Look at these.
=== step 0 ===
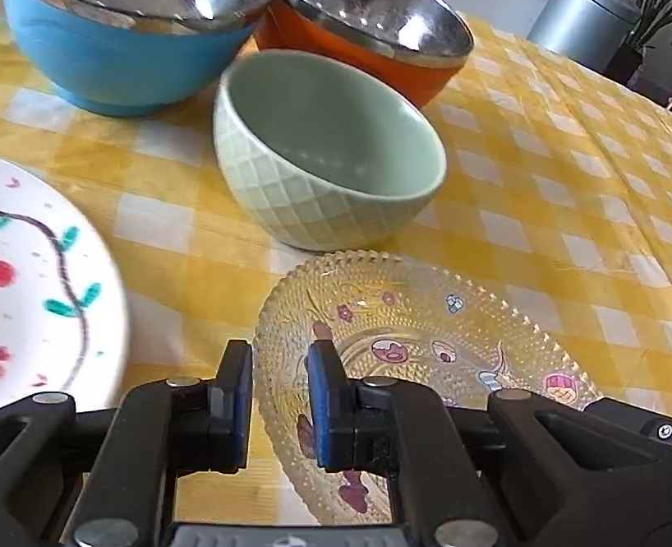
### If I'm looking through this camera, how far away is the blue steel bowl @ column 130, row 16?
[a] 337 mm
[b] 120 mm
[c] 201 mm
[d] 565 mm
c

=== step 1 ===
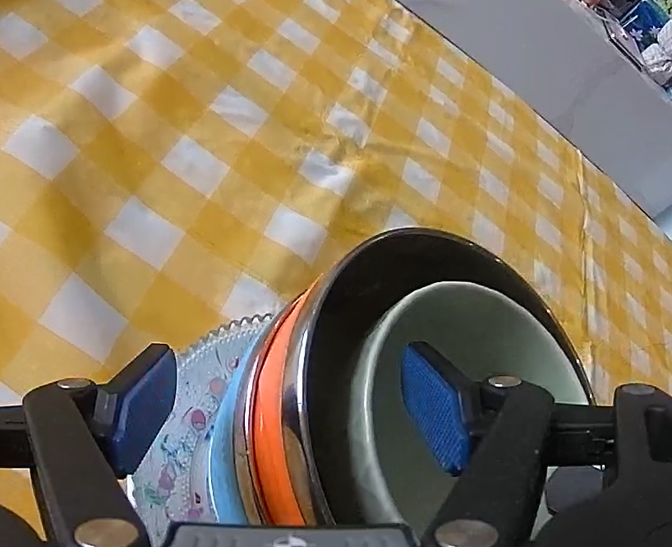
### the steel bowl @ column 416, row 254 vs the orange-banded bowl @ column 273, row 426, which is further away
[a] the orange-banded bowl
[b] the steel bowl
b

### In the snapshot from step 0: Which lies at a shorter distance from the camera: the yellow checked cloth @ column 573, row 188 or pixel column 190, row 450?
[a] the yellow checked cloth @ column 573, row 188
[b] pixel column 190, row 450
b

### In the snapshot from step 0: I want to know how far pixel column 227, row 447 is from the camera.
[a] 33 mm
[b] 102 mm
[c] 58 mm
b

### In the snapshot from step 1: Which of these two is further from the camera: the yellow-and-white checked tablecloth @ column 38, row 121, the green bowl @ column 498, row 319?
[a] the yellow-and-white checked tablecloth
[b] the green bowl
a

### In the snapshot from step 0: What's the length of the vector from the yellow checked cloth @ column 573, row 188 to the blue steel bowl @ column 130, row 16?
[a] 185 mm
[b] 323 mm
b

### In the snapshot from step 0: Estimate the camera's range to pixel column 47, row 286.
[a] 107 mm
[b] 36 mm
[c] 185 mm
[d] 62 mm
c

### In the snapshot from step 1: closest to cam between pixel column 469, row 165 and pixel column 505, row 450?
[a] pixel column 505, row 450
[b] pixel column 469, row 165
a

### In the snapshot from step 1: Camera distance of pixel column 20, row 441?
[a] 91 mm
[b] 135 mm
a

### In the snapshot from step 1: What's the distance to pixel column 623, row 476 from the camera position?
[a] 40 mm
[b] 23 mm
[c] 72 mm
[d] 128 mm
c

